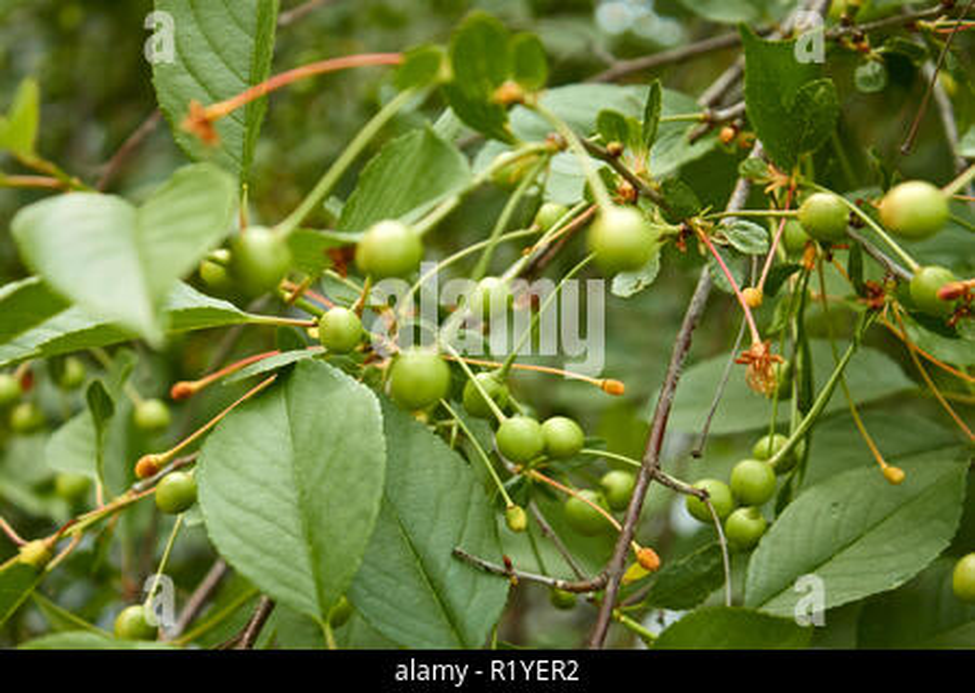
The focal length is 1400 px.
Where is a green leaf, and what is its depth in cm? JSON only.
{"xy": [297, 486], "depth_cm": 24.7}
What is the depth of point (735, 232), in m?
0.269
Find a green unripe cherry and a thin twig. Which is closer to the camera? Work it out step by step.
Green unripe cherry: at (258, 260), depth: about 20.6 cm
Thin twig: at (659, 434), depth: about 26.7 cm
Compare the depths: 20.6 < 26.7
Closer to the camera: green unripe cherry
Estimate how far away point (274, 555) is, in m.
0.245
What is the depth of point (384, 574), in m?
0.257
